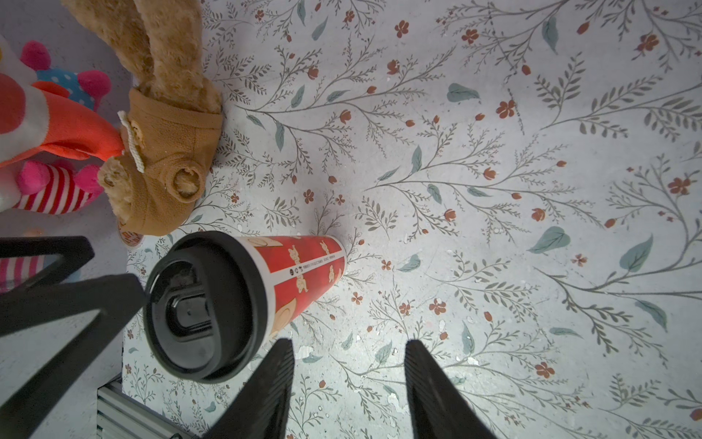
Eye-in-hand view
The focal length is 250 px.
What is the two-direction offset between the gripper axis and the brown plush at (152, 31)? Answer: 22.0 centimeters left and 13.6 centimeters up should do it.
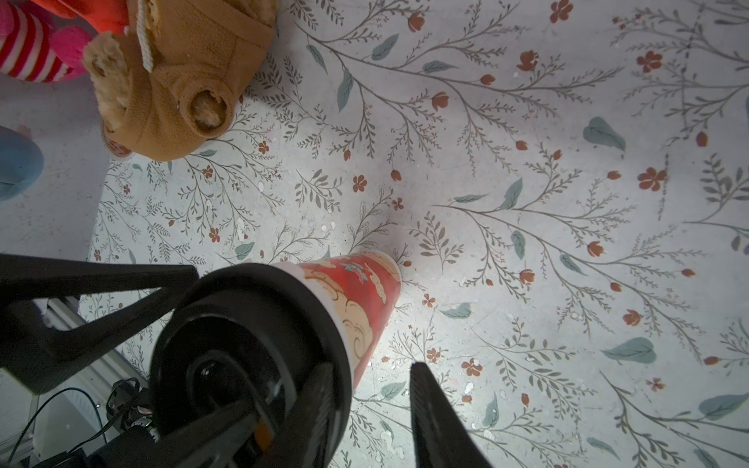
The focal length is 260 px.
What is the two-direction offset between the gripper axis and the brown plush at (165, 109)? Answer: 20.8 centimeters left and 7.1 centimeters up should do it.
